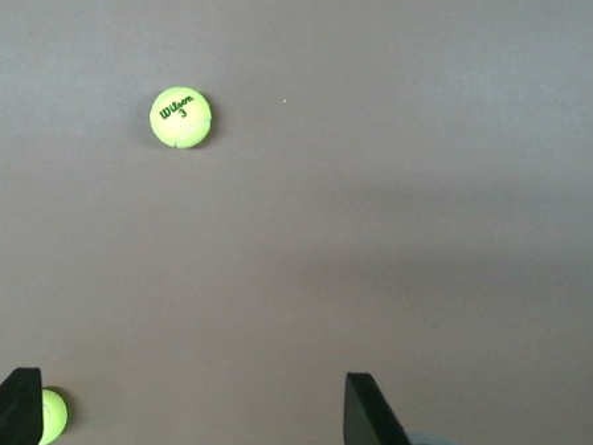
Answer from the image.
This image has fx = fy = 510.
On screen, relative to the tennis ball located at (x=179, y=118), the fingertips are lower.
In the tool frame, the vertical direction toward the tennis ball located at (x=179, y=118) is up.
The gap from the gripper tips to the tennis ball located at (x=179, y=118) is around 0.43 m.
